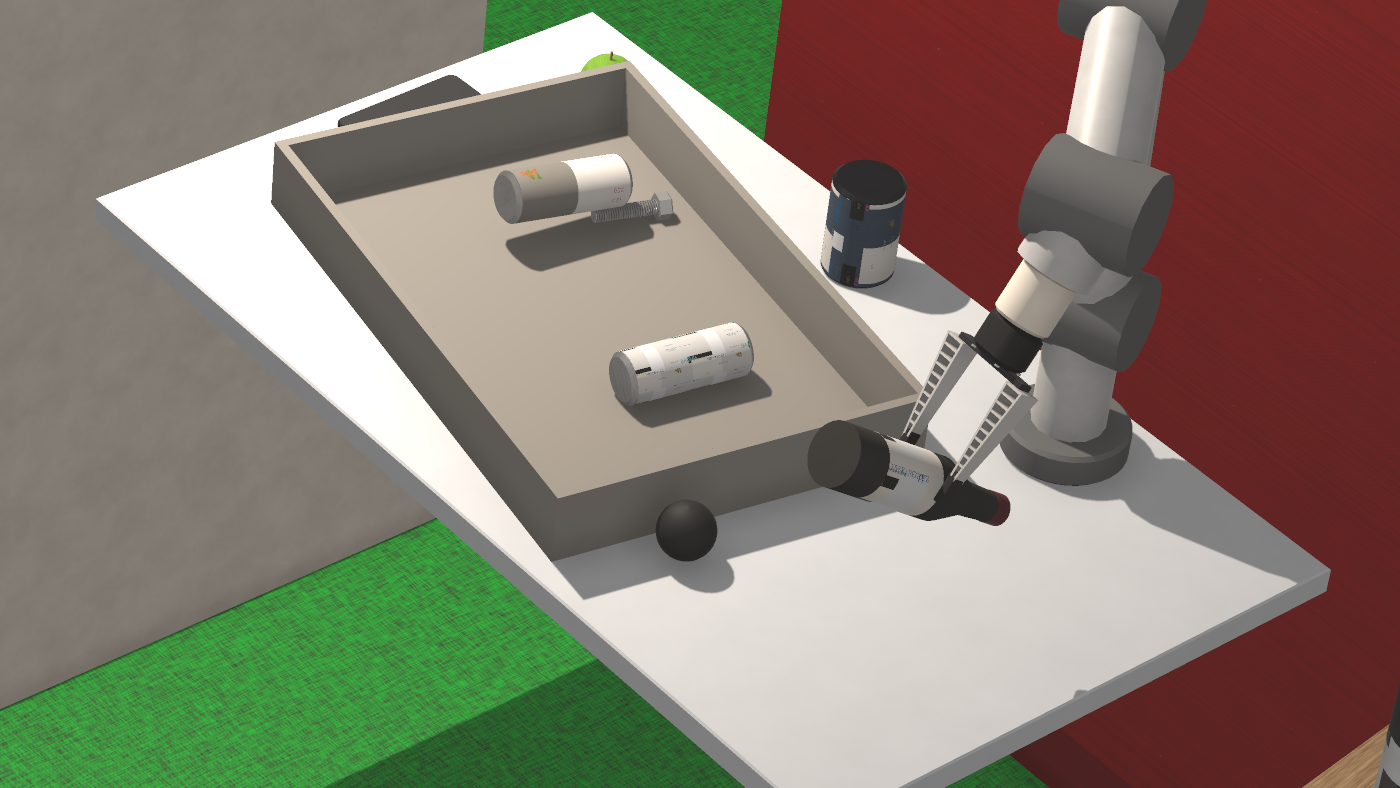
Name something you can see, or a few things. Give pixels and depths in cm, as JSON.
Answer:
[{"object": "can", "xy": [681, 363], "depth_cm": 470.3}, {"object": "bolt", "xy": [638, 209], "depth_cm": 494.4}]

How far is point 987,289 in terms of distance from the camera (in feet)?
17.614

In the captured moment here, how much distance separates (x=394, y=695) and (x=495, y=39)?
1352mm

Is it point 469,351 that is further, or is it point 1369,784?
point 469,351

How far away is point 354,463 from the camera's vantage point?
18.714 ft

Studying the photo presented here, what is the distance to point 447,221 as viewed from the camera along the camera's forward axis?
4.923 meters

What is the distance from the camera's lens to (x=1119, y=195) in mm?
4239

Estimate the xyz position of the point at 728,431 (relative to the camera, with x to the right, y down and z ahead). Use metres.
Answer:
(0.027, 0.036, 4.700)

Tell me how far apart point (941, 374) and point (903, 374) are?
0.313 m

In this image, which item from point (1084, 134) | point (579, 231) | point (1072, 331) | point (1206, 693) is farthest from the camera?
point (1206, 693)

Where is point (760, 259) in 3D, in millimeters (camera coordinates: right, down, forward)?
(60, -133, 4878)

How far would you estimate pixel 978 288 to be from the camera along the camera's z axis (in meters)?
5.380

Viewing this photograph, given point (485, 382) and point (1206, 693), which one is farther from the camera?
point (1206, 693)

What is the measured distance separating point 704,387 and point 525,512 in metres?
0.284

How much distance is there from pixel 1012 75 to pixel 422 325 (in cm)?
84.9

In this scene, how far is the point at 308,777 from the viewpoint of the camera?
548.2 cm

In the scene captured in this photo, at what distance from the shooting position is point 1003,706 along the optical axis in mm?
4429

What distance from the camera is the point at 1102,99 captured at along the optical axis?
4.304 meters
